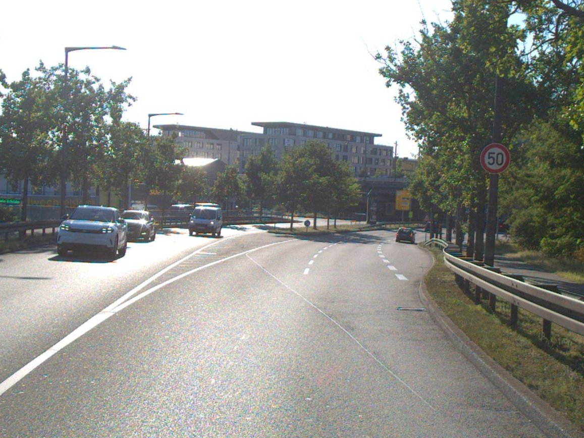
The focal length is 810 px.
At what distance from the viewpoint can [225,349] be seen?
950 cm

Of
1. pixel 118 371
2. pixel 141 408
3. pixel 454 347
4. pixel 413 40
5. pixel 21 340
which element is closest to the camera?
pixel 141 408

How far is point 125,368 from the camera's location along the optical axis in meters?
8.09

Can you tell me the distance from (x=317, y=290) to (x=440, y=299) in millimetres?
3691

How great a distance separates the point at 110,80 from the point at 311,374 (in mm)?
40508

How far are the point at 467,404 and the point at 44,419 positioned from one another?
141 inches

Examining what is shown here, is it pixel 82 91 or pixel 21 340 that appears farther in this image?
pixel 82 91

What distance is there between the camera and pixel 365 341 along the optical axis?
1073cm

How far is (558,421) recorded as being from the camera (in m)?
6.22

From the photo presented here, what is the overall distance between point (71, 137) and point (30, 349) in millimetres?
37779

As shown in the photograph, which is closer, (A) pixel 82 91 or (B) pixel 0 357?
(B) pixel 0 357

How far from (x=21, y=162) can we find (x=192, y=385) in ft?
84.2

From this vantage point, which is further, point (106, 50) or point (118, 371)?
point (106, 50)

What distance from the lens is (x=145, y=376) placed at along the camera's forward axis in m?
7.82

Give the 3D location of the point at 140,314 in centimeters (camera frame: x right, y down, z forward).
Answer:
(-230, 139, 1238)

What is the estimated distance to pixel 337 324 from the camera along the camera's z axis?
12472 mm

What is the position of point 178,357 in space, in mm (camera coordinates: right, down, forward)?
(-1230, 1435, 8882)

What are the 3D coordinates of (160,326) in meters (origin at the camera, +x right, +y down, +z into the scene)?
(-1.81, 1.42, 11.25)

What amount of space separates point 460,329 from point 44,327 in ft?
18.6

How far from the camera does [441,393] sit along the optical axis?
303 inches

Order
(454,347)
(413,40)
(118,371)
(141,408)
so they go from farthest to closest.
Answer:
(413,40), (454,347), (118,371), (141,408)

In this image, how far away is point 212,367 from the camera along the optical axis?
8316 millimetres

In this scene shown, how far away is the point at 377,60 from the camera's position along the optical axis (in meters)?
22.6
